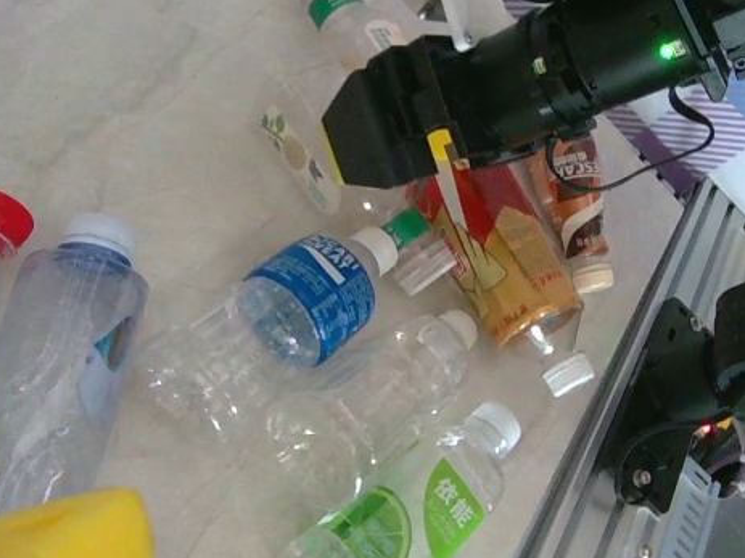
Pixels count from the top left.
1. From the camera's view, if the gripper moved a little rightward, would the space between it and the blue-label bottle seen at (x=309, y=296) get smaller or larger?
Larger
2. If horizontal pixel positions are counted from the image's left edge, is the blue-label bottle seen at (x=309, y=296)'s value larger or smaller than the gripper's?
Smaller
